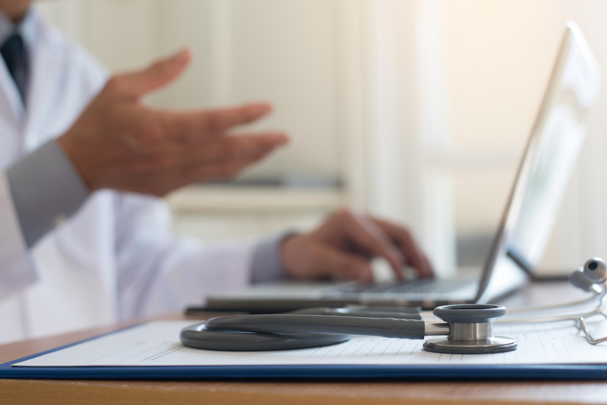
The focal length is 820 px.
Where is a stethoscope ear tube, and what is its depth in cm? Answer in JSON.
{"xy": [320, 325], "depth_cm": 43.1}
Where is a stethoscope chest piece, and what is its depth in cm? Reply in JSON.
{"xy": [470, 330], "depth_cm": 43.0}
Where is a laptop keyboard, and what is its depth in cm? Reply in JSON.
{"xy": [407, 287], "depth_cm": 70.9}
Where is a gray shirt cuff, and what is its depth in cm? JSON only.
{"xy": [44, 190], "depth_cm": 66.4}
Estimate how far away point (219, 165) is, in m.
0.723
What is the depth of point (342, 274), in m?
0.847
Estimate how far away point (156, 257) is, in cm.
94.0
